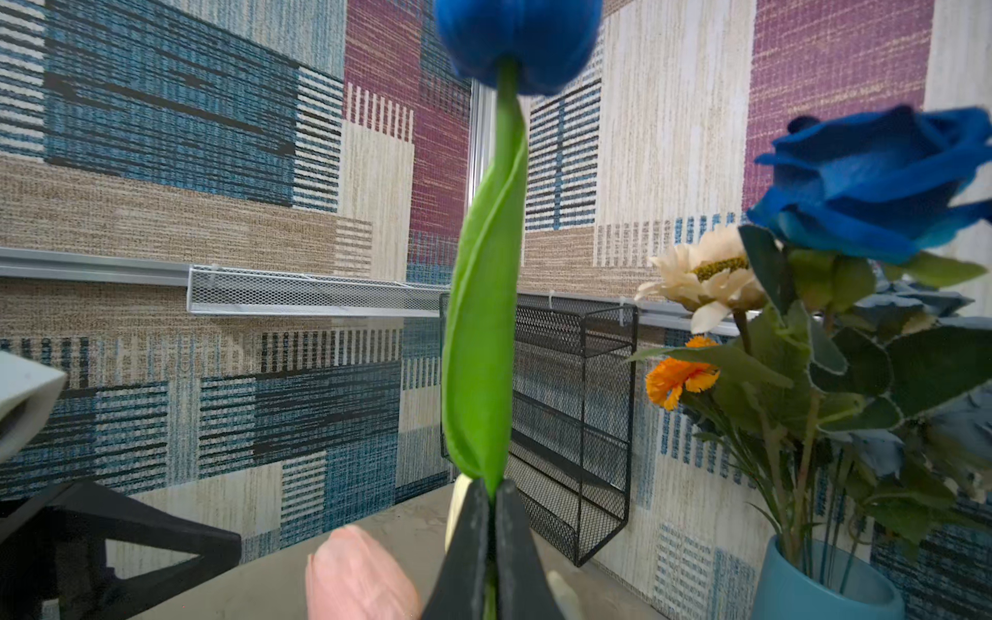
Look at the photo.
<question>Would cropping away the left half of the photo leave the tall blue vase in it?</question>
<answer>Yes</answer>
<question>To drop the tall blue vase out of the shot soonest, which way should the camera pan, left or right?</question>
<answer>Left</answer>
